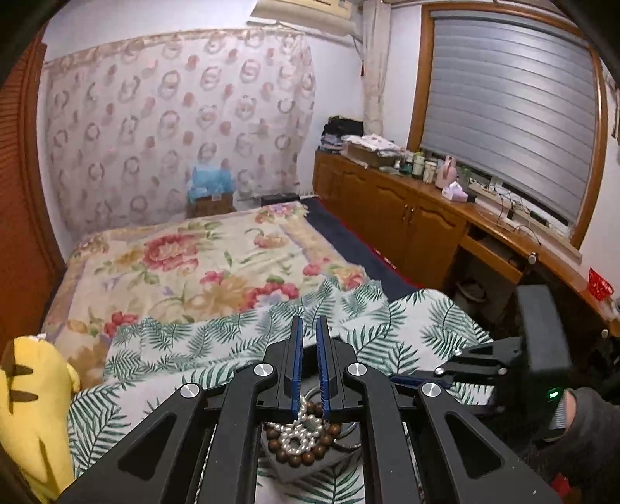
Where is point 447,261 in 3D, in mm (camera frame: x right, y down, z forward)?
(804, -13, 1230)

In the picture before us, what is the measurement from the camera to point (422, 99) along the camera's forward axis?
140.4 cm

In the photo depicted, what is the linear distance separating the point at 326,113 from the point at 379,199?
1.033 meters

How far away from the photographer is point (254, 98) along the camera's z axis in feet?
4.994

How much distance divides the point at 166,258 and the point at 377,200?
1.370 meters

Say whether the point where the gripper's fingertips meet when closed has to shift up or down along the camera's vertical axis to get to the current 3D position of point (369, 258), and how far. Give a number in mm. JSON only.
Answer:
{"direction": "up", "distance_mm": 59}

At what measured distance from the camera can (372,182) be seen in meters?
1.596

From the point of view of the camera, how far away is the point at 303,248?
3.456 feet

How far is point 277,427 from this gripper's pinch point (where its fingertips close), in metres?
0.156

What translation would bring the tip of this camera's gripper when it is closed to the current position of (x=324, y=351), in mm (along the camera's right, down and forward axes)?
(6, 0, -40)

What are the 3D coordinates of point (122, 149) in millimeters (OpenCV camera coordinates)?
(-1378, -843, 1193)

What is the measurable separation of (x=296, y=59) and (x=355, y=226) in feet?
5.058

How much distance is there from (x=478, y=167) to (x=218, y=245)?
5.651 ft

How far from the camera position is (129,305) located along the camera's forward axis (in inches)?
25.04

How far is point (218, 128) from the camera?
60.93 inches

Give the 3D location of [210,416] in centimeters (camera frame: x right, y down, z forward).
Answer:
(-3.3, 5.0, 6.2)

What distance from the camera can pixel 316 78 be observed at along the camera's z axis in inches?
64.24

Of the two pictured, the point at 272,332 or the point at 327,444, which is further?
the point at 272,332

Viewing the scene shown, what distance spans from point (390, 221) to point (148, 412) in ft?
5.268

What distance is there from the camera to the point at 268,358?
8.8 centimetres

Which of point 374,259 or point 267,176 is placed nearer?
point 374,259

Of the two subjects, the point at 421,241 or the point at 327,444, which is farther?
the point at 421,241

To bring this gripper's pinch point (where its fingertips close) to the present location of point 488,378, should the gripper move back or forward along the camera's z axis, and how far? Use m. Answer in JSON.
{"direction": "forward", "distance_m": 0.018}

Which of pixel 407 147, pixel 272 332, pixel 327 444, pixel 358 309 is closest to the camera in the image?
pixel 327 444

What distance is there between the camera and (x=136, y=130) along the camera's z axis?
118.7 centimetres

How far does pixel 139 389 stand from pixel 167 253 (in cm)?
84.0

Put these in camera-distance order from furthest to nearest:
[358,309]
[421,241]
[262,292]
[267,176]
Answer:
[267,176]
[421,241]
[262,292]
[358,309]
